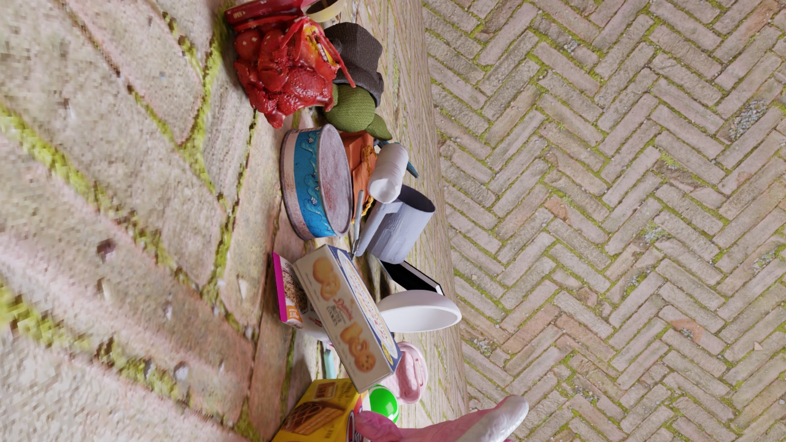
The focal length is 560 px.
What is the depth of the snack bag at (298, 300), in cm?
61.1
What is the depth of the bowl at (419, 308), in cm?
91.0
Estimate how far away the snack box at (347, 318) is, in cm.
60.8
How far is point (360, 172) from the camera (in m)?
0.79
